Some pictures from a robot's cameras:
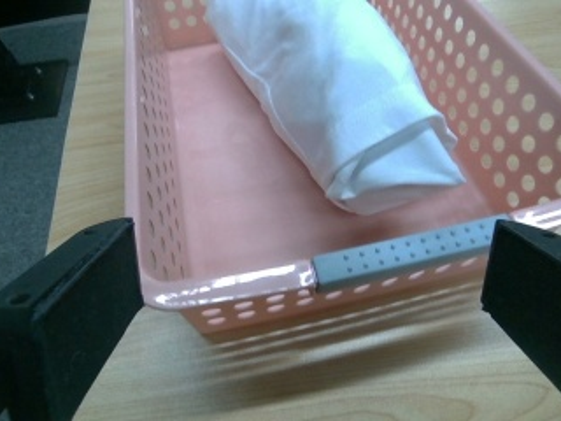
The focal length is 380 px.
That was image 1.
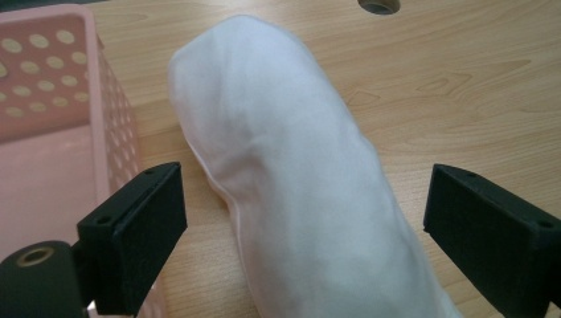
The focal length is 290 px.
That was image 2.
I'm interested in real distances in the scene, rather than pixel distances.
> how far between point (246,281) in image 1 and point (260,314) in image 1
6.7 cm
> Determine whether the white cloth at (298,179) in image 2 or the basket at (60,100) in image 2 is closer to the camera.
The white cloth
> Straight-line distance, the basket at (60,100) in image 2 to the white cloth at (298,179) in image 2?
20.2 cm
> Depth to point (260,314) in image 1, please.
19.3 cm
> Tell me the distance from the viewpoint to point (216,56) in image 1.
33.9 cm
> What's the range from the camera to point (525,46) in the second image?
29.7 cm
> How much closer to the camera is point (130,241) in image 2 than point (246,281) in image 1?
6.7 cm
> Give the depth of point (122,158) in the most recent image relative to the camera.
16.5 cm
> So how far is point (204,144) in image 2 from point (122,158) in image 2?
4.7 cm
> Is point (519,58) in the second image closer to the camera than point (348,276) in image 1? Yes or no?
No
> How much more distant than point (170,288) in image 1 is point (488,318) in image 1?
7.5 cm
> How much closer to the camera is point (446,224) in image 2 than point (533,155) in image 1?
11.6 cm
